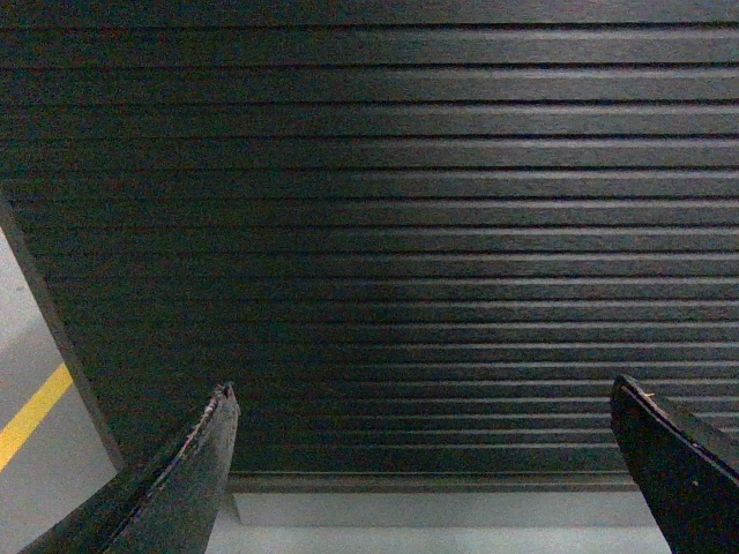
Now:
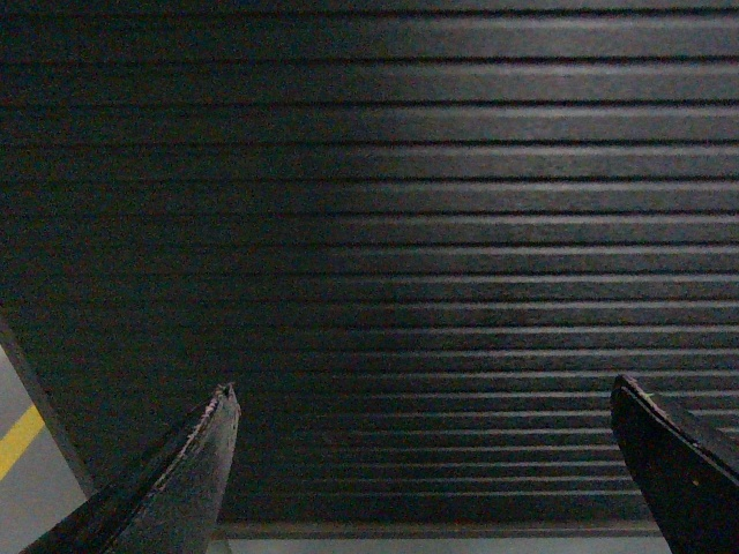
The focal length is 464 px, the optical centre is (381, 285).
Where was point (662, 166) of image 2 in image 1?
[635, 153]
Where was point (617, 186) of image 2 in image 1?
[596, 171]
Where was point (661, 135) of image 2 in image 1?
[633, 126]
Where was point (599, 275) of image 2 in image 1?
[582, 252]
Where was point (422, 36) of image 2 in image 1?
[424, 40]
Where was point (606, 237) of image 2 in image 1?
[588, 217]
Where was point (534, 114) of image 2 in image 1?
[522, 108]
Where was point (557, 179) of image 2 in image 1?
[543, 165]
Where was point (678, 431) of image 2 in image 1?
on the gripper
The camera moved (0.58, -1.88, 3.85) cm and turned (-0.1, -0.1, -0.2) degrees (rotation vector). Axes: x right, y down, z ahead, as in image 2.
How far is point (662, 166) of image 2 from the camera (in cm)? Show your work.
Same point in image 1: (635, 153)
Lens distortion: small
With the camera's turn undone = (635, 153) rotated by (0.1, 0.1, 0.2) degrees = (637, 153)
Disparity in x = 637 − 662 = -25 px
Pixels from centre = 637 − 381 = 256 px
Depth = (focal length × move right − pixels from centre × move ahead) / disparity = (464 × 0.58 − 256 × 3.85) / (-25) = (269.12 − 985.6) / (-25) = -716.48 / (-25) = 28.7 cm
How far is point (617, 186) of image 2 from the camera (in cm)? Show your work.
Same point in image 1: (596, 171)
Lens distortion: small
With the camera's turn undone = (596, 171) rotated by (0.1, 0.1, 0.2) degrees = (597, 171)
Disparity in x = 597 − 617 = -20 px
Pixels from centre = 597 − 381 = 216 px
Depth = (focal length × move right − pixels from centre × move ahead) / disparity = (464 × 0.58 − 216 × 3.85) / (-20) = (269.12 − 831.6) / (-20) = -562.48 / (-20) = 28.1 cm
